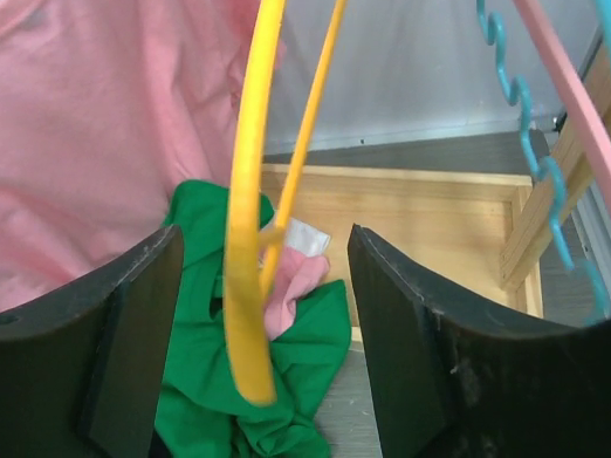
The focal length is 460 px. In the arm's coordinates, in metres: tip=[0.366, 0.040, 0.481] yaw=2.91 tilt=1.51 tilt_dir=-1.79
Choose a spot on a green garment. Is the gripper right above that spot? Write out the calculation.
Green garment: pixel (203, 419)
Going straight down, the gripper lands at: (359, 437)
Offset right in the picture ~ -0.158 m
Offset up in the picture ~ 0.011 m
Picture right, in the arm's axes = (cos(yaw), sin(yaw)) = (cos(2.91), sin(2.91)) = (-0.973, 0.230)
Picture up, in the arm's axes = (-sin(yaw), cos(yaw)) = (-0.230, -0.973)
Move = offset right * picture right + offset up * picture up = -0.158 * (-0.973, 0.230) + 0.011 * (-0.230, -0.973) = (0.151, -0.047) m
Target = tip + move = (0.366, 0.040) + (0.151, -0.047) = (0.517, -0.007) m
Distance to move = sqrt(0.151**2 + (-0.047)**2) = 0.158 m
Lined up (within 0.02 m)? 0.158 >= 0.02, so no
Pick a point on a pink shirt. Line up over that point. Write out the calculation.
Pink shirt: pixel (60, 109)
Going straight down, the gripper lands at: (359, 437)
Offset right in the picture ~ -0.176 m
Offset up in the picture ~ 0.172 m
Picture right, in the arm's axes = (cos(yaw), sin(yaw)) = (cos(2.91), sin(2.91)) = (-0.973, 0.230)
Picture up, in the arm's axes = (-sin(yaw), cos(yaw)) = (-0.230, -0.973)
Move = offset right * picture right + offset up * picture up = -0.176 * (-0.973, 0.230) + 0.172 * (-0.230, -0.973) = (0.132, -0.208) m
Target = tip + move = (0.366, 0.040) + (0.132, -0.208) = (0.498, -0.168) m
Distance to move = sqrt(0.132**2 + (-0.208)**2) = 0.246 m
Already lined up (within 0.02 m)? 0.246 >= 0.02, so no
